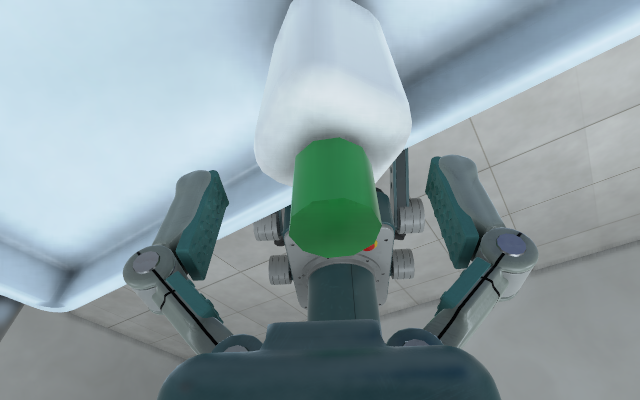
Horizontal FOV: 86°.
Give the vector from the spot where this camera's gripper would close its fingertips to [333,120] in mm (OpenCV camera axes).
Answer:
(3, -19, -4)

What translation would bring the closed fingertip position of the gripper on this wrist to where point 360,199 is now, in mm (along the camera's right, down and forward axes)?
(10, 7, -23)

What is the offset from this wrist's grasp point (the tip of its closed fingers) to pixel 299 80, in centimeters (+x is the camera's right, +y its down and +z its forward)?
(-0.8, -3.1, -0.7)

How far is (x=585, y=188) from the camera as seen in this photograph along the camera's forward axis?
131.6 centimetres

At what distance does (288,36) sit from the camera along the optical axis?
5.71 inches

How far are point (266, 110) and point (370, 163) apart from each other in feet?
0.141

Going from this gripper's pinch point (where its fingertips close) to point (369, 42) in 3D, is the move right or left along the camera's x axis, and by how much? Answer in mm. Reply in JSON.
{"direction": "right", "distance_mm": 20}

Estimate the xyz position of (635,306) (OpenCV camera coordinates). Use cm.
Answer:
(128.5, 43.4, 141.2)

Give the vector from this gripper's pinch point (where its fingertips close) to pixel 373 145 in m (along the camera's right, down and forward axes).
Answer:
(0.017, -0.012, 0.002)

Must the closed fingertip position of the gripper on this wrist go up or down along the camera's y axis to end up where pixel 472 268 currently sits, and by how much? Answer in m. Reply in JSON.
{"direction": "down", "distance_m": 0.024}

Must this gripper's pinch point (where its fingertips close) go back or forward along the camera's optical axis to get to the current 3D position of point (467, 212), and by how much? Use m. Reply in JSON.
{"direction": "back", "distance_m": 0.026}

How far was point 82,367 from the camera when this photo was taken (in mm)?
1939

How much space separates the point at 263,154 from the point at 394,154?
0.162 feet

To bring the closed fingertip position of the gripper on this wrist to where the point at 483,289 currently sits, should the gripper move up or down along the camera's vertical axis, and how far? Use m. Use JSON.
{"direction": "down", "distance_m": 0.027}

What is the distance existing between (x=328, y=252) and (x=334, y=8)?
4.49 inches

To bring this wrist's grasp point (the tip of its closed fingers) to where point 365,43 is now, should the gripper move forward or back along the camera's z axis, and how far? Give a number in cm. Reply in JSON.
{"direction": "forward", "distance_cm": 2.5}

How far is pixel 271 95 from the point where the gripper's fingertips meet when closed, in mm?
36

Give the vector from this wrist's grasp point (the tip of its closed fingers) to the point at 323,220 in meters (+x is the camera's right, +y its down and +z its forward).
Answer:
(0.000, 0.013, -0.020)

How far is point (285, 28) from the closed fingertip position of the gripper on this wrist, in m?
0.085

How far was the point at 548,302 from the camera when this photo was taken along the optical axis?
1.594m
